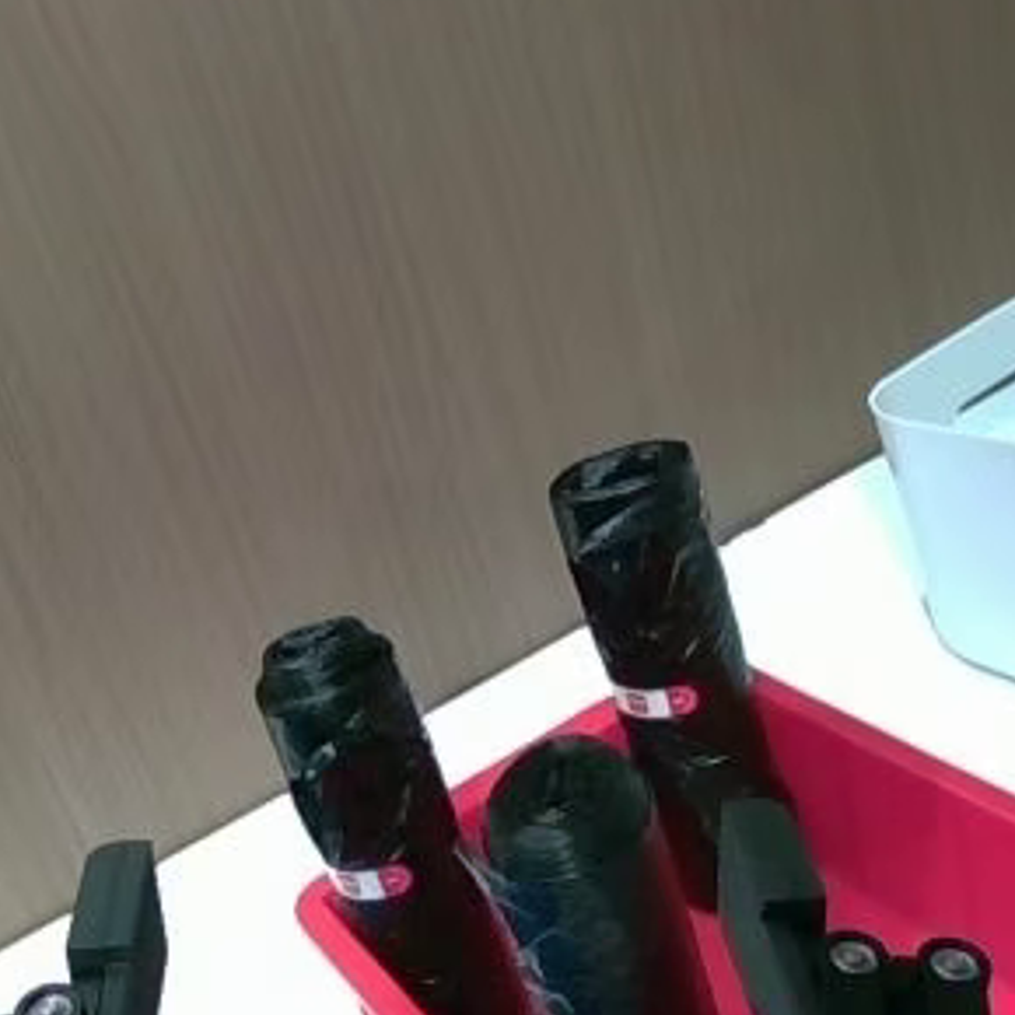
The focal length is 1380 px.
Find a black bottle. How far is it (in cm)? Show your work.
Pixel: (334, 698)
Opposite edges: (332, 884), (456, 836)
Apparent size = sqrt((456 - 332)^2 + (884 - 836)^2) = 133 px
Actual size: about 3.9 cm
Depth = focal length * actual size / apparent size = 1380 * 3.9 / 133 = 40.5 cm
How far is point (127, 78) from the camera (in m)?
0.536
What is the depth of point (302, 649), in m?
0.399
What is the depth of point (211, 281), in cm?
56.6
